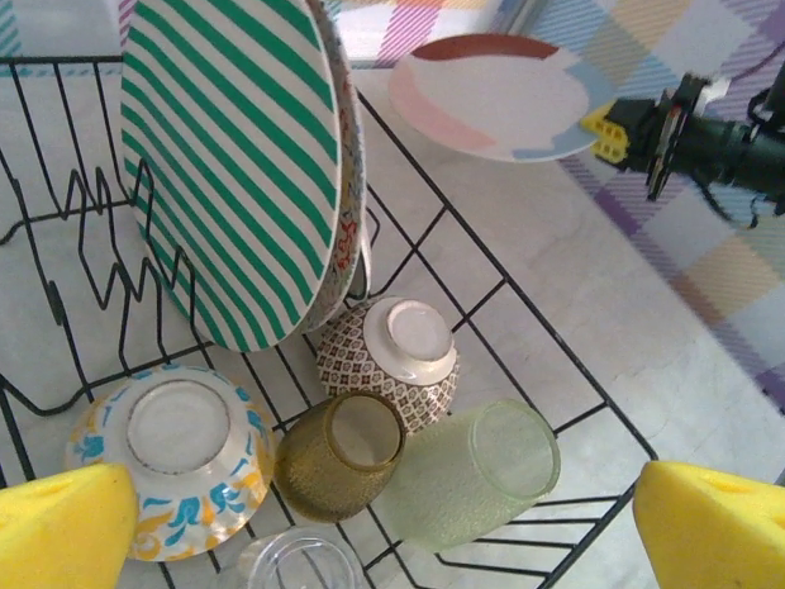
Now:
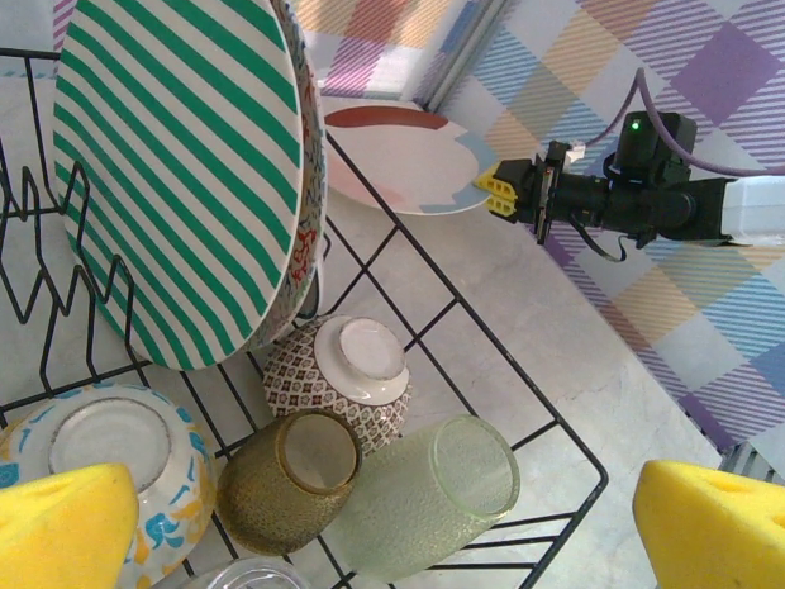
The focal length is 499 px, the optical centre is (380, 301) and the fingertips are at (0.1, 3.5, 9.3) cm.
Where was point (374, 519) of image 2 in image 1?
[418, 495]
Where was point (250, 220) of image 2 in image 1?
[295, 214]
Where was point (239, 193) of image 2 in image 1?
[285, 187]
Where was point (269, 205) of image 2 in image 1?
[311, 200]
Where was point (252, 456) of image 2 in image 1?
[303, 433]
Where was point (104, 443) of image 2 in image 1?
[171, 421]
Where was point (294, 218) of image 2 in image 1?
[334, 213]
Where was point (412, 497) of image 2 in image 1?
[452, 476]
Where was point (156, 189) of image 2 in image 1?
[212, 184]
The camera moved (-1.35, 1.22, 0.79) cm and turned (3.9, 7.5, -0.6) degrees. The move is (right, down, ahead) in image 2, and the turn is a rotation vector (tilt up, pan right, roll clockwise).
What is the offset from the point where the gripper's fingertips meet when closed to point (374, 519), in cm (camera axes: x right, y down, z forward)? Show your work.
Same point in image 1: (418, 495)
Lens distortion: small
With the camera's turn undone = (418, 495) rotated by (-3.9, -7.5, 0.6) degrees = (350, 535)
Disparity in x = 350 - 374 = -24 px
Pixels from centre = 350 - 380 = -30 px
Depth = (focal length * move right - pixels from centre * move ahead) / disparity = (499 * (-1.35) - (-30) * 0.79) / (-24) = (-673.65 - (-23.7)) / (-24) = -649.95 / (-24) = 27.1 cm
Right of the camera = (x - centre x) * depth / focal length = (374 - 380) * 27.1 / 499 = -0.3 cm
Down from the camera = (y - centre y) * depth / focal length = (519 - 301) * 27.1 / 499 = 11.8 cm
From the fingertips = (right, down, depth) - fingertips = (-0.3, 11.8, 27.1) - (0.1, 3.5, 9.3) = (-0.4, 8.3, 17.8) cm
Between the fingers? no
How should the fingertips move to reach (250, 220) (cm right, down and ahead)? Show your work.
Same point in image 1: (295, 214)
Lens distortion: small
With the camera's turn undone = (295, 214) rotated by (-3.9, -7.5, 0.6) degrees = (228, 245)
Disparity in y = 245 - 220 = 25 px
Pixels from centre = 245 - 301 = -56 px
Depth = (focal length * move down - pixels from centre * move ahead) / disparity = (499 * 1.22 - (-56) * 0.79) / 25 = (608.78 - (-44.24)) / 25 = 653.02 / 25 = 26.1 cm
Right of the camera = (x - centre x) * depth / focal length = (250 - 380) * 26.1 / 499 = -6.8 cm
Down from the camera = (y - centre y) * depth / focal length = (220 - 301) * 26.1 / 499 = -4.2 cm
From the fingertips = (right, down, depth) - fingertips = (-6.8, -4.2, 26.1) - (0.1, 3.5, 9.3) = (-6.9, -7.7, 16.8) cm
Between the fingers? no
